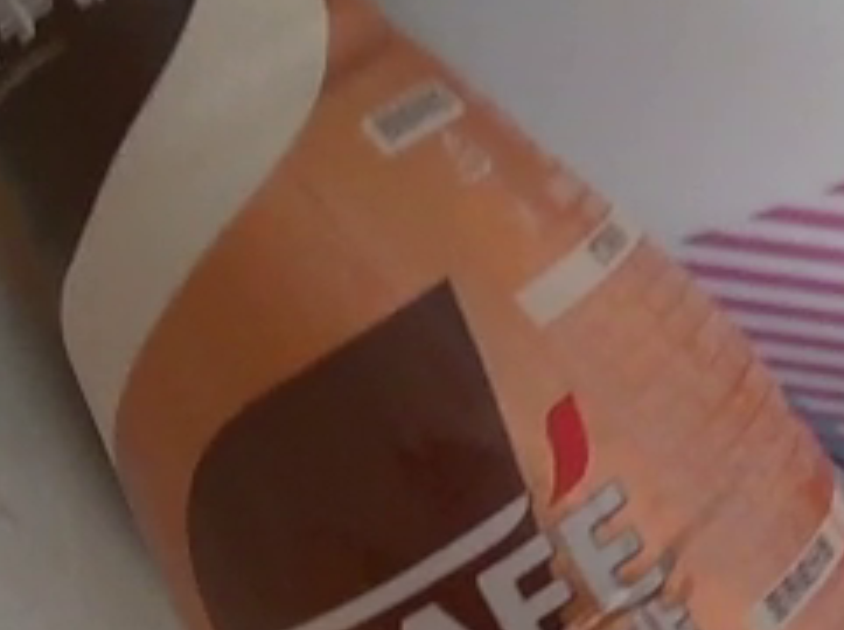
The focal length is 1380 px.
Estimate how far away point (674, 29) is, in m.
0.16
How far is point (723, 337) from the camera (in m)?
0.12
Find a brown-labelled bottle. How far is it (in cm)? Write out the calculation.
Location: (523, 575)
Edges: (145, 534), (605, 202)
Span in pixels = √((605 - 145)² + (534 - 202)²) = 567 px
Real span ≈ 4.9 cm
Distance = focal length × real span / span in pixels = 1380 × 4.9 / 567 = 11.9 cm
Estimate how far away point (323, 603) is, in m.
0.11
